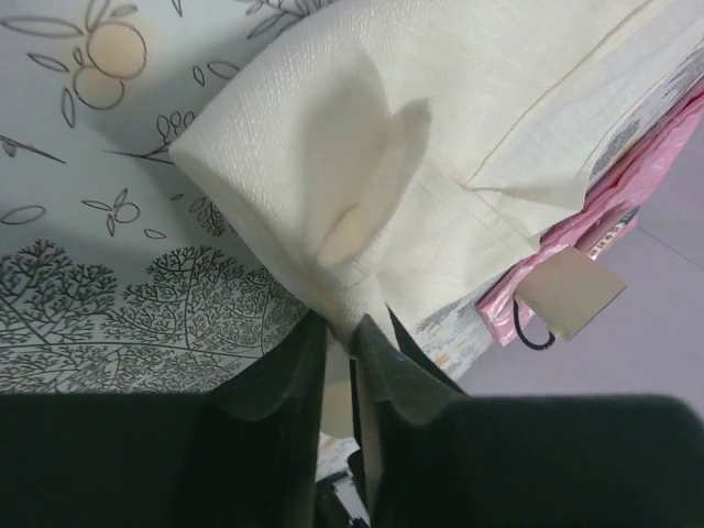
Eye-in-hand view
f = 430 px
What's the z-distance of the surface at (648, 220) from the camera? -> 83.7 cm, roughly.
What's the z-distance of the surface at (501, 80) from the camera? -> 16.0 cm, roughly.
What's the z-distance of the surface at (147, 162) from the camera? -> 9.4 cm, roughly.
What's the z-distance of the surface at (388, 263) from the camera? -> 20.2 cm, roughly.
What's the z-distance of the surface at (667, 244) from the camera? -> 84.7 cm, roughly.
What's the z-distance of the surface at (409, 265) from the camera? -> 21.7 cm, roughly.
